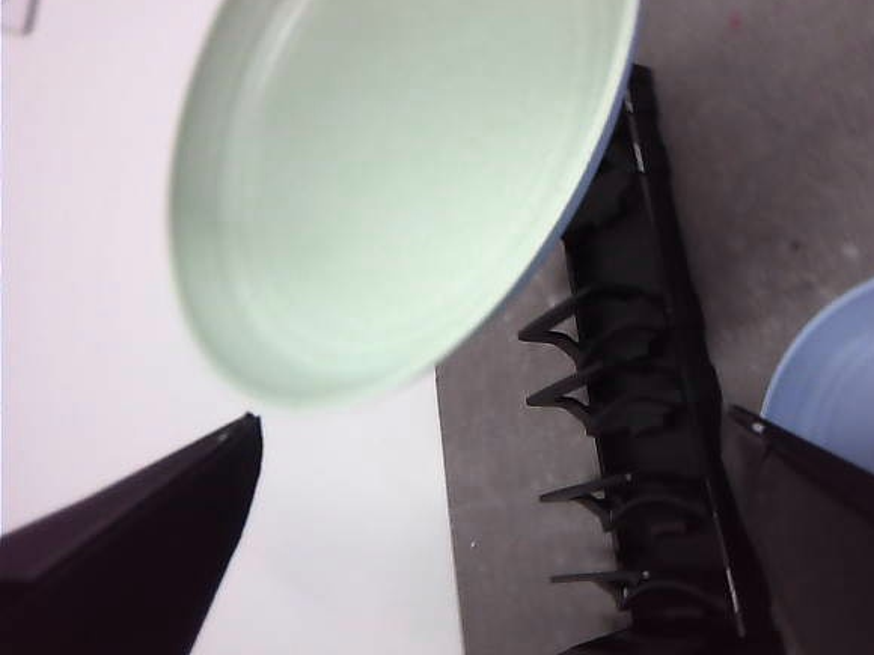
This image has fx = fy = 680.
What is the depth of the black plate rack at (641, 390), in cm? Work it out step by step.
Real size ~ 12.5 cm
Opposite edges: (527, 399), (707, 359)
Size in pixels = sqrt((707 - 527)**2 + (399 - 359)**2) = 184 px
Depth = focal length * real size / size in pixels = 680 * 12.5 / 184 = 46.2 cm
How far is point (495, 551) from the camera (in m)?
0.67
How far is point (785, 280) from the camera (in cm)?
38.6
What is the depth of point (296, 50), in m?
0.31
